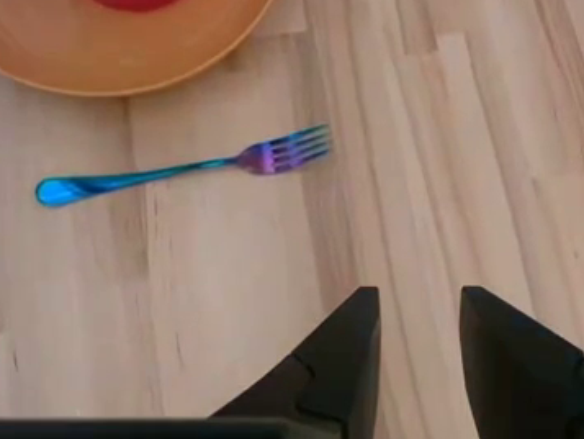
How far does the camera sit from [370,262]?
364mm

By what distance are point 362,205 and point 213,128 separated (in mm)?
119

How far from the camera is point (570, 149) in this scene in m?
0.372

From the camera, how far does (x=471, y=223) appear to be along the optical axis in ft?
1.198

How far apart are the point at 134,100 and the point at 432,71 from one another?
21.7cm

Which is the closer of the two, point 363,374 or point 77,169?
point 363,374

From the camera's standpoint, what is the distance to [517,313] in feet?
0.284

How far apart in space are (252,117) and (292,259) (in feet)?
0.351

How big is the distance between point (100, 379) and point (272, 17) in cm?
27.9

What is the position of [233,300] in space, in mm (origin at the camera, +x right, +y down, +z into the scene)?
(-37, 54, 364)

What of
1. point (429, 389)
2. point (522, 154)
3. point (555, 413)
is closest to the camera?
point (555, 413)

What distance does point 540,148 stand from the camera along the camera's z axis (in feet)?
1.226

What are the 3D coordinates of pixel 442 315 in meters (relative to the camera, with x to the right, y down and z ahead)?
(0.103, 0.066, 0.353)

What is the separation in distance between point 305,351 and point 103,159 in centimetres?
34.4

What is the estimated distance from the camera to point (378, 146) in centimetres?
38.1

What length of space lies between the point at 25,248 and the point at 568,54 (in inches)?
16.38

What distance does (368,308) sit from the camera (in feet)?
0.308

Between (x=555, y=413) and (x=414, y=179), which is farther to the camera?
(x=414, y=179)

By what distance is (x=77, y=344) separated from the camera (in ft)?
1.196

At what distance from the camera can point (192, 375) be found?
35.6cm

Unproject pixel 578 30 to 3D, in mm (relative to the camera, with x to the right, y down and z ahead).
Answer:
(227, -151, 392)

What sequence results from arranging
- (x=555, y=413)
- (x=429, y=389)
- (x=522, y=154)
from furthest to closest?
(x=522, y=154) → (x=429, y=389) → (x=555, y=413)

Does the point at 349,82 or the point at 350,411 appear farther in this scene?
the point at 349,82
